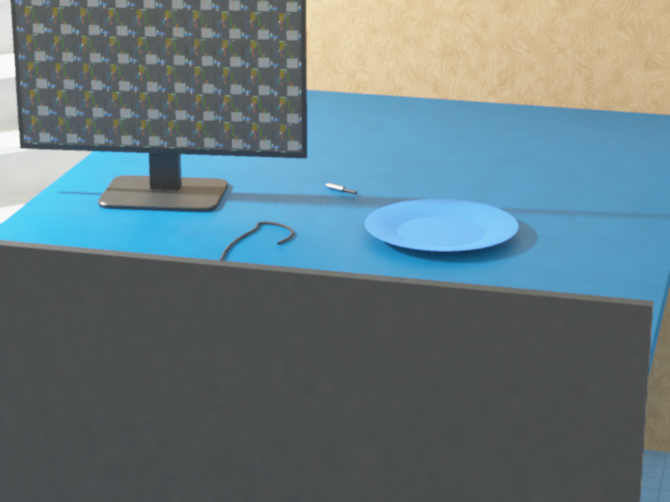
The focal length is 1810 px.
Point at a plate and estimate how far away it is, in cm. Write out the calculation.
Pixel: (441, 224)
Edge pixels: (365, 225), (517, 225)
Span in the image = 517 - 365 = 152 px
Actual span ≈ 26.5 cm
Distance from the camera = focal length · actual span / span in the image = 1810 · 26.5 / 152 = 315.6 cm
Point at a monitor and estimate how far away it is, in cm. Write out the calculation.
Pixel: (162, 87)
Edge pixels: (17, 106), (306, 106)
Span in the image = 306 - 17 = 289 px
Actual span ≈ 53.4 cm
Distance from the camera = focal length · actual span / span in the image = 1810 · 53.4 / 289 = 334.4 cm
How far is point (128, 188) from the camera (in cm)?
334.5
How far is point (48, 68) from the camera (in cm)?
327.1
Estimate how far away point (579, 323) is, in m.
2.46
